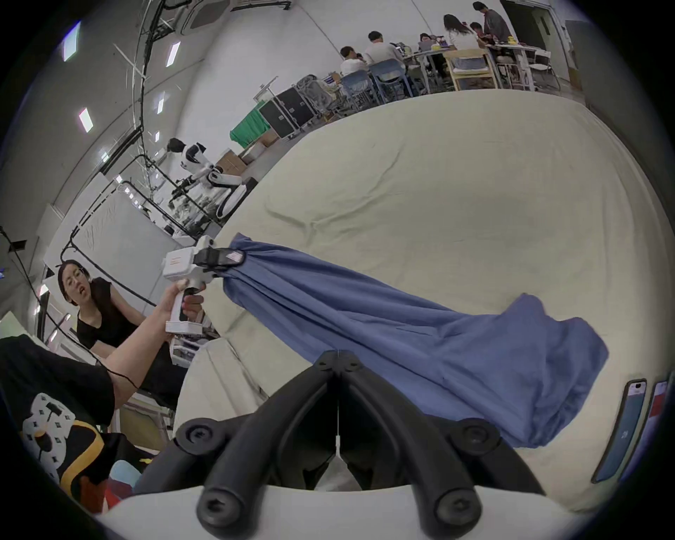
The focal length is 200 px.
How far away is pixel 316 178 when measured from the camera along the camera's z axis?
2.314 feet

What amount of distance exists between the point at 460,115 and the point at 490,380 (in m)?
0.815

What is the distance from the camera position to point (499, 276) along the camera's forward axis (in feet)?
0.745

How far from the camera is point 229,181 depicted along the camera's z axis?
229.5cm

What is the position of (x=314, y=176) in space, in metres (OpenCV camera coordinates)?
(-0.091, -0.371, 0.734)

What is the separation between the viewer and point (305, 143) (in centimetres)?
123.3

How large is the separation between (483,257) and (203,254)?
525mm

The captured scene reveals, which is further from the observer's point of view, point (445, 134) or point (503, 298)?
point (445, 134)

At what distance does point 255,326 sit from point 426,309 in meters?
0.372

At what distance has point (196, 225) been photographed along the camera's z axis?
3.739 m

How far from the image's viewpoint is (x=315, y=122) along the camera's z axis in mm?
4623

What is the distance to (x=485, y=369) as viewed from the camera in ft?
0.562

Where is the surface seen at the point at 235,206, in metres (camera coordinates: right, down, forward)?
(-1.309, -0.816, 2.283)

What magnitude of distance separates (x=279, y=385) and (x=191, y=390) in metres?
0.223

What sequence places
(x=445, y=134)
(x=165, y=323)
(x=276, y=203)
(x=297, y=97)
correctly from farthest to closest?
(x=297, y=97) → (x=276, y=203) → (x=445, y=134) → (x=165, y=323)

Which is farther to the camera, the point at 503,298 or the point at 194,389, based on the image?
the point at 194,389

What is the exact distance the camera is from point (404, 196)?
411mm

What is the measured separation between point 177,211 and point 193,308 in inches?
209.53

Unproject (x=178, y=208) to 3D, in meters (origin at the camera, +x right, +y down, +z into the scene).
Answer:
(-3.966, -1.550, 3.818)

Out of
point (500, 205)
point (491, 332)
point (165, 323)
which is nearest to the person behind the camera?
point (491, 332)

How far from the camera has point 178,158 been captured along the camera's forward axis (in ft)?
18.419

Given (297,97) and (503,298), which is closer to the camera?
(503,298)

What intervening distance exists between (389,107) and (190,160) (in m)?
2.311
